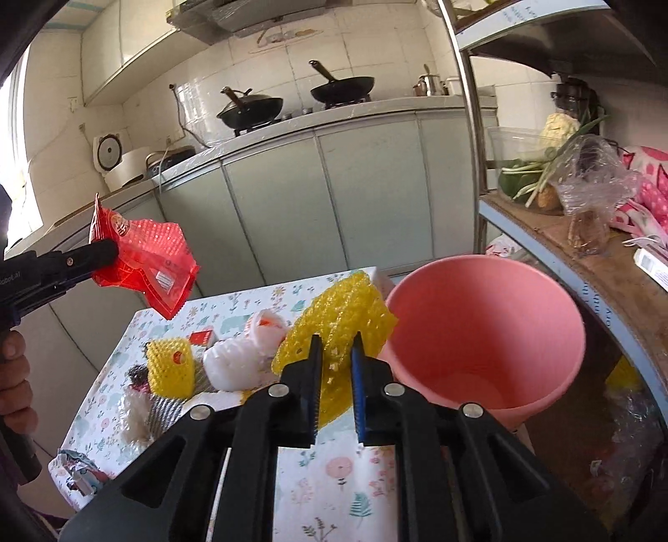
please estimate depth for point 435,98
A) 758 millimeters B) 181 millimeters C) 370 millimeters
A)
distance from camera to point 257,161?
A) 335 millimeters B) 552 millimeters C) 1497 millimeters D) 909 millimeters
D)
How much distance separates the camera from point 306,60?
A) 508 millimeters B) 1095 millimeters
B)
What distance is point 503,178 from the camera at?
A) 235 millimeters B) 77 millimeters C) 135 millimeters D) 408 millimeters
D)
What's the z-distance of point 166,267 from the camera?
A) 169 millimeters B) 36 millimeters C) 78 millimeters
A)
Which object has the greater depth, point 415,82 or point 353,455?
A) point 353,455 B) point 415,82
B)
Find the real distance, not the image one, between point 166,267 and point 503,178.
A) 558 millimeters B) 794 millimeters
A)
